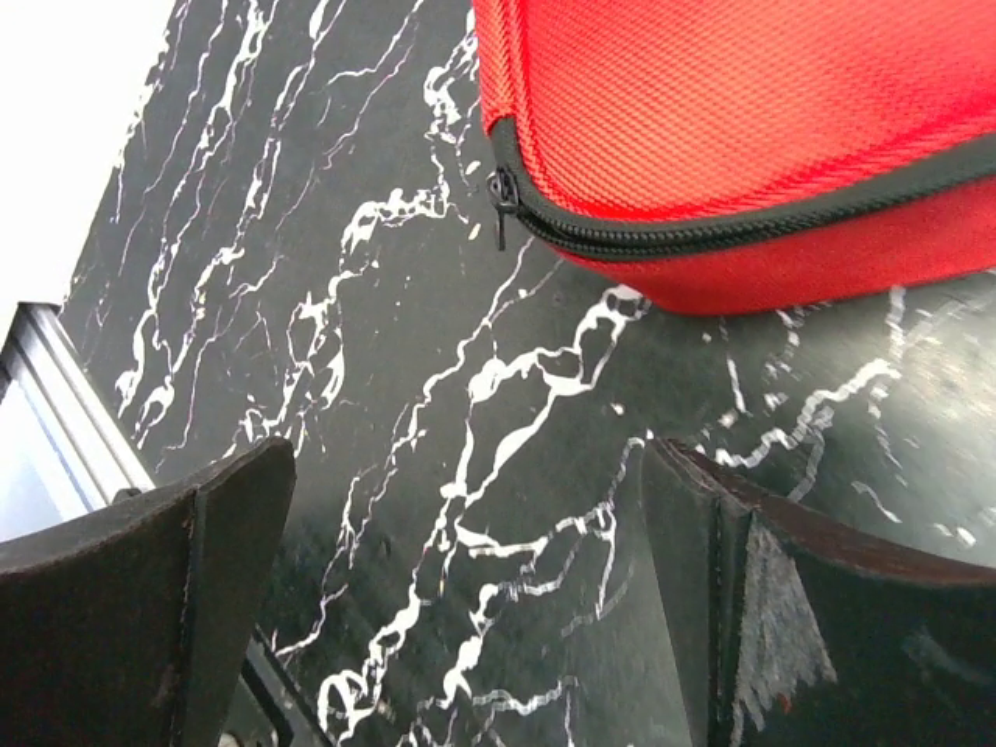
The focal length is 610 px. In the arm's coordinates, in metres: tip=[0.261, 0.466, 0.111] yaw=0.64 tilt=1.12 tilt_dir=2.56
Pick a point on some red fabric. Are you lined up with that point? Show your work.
Red fabric: pixel (939, 237)
Spot straight below the gripper: (608, 451)
Gap right in the picture ≈ 0.100 m
Gap up in the picture ≈ 0.044 m
Picture right, in the arm's axes = (cos(yaw), sin(yaw)) = (cos(0.64), sin(0.64)) = (0.802, 0.597)
Picture up, in the arm's axes = (-sin(yaw), cos(yaw)) = (-0.597, 0.802)
Move = gap right × picture right + gap up × picture up = 0.100 × (0.802, 0.597) + 0.044 × (-0.597, 0.802) = (0.054, 0.095) m
New position = tip + move = (0.261, 0.466) + (0.054, 0.095) = (0.315, 0.561) m
Distance to move = √(0.054² + 0.095²) = 0.109 m
Lined up (within 0.02 m)? 0.109 ≥ 0.02, so no
